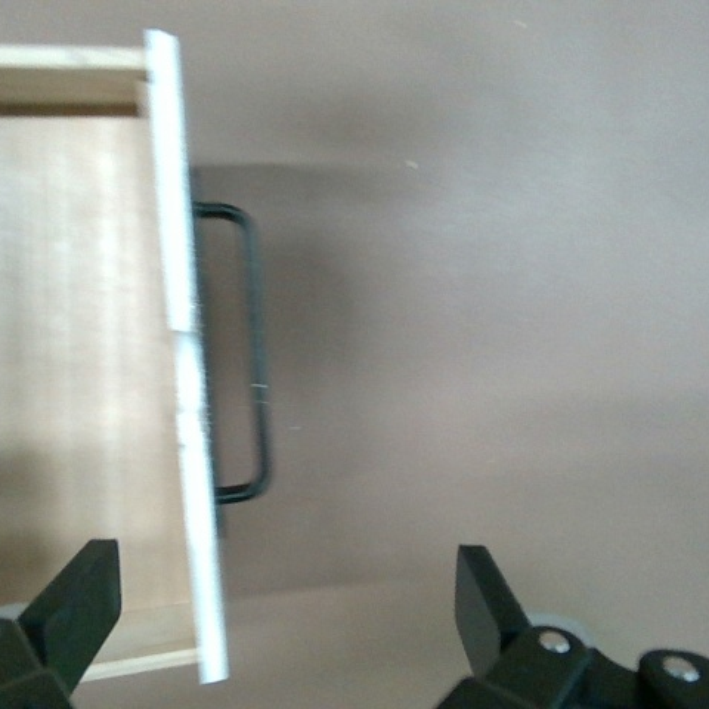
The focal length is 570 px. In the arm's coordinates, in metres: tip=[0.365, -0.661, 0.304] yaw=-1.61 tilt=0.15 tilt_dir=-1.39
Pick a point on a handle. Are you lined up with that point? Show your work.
Handle: at (204, 210)
Where the gripper would land: (260, 415)
Error right in the picture ≈ -0.036 m
Error up in the picture ≈ 0.151 m
Picture right, in the arm's axes = (cos(yaw), sin(yaw)) = (cos(-1.61), sin(-1.61)) = (-0.039, -0.999)
Picture up, in the arm's axes = (-sin(yaw), cos(yaw)) = (0.999, -0.039)
Move = error right × picture right + error up × picture up = -0.036 × (-0.039, -0.999) + 0.151 × (0.999, -0.039) = (0.152, 0.030) m
Target = tip + move = (0.365, -0.661) + (0.152, 0.030) = (0.517, -0.631) m
Length of the move = √(0.152² + 0.030²) = 0.155 m
Lined up (within 0.02 m)? 0.155 ≥ 0.02, so no
